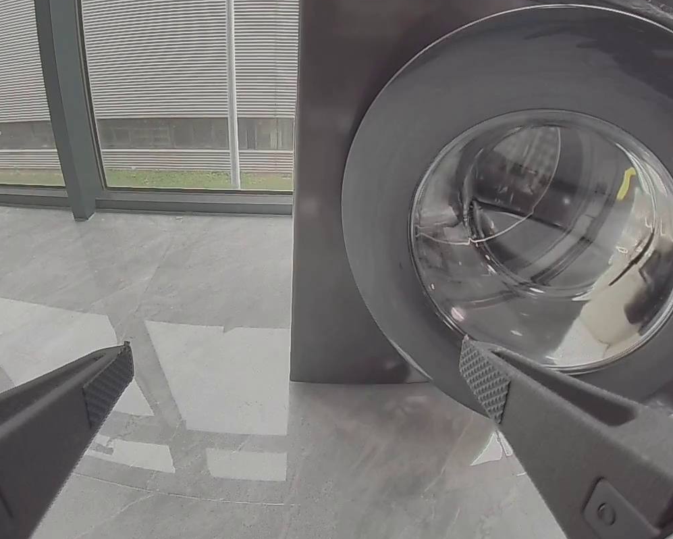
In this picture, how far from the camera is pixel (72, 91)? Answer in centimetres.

about 85.2 centimetres

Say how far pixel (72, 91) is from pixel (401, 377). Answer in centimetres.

about 126.6 centimetres

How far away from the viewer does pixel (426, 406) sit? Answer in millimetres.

about 720 millimetres

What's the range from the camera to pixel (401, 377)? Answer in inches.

about 28.6 inches

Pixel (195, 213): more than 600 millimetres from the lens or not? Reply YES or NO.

YES

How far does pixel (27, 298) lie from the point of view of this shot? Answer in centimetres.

about 76.6 centimetres

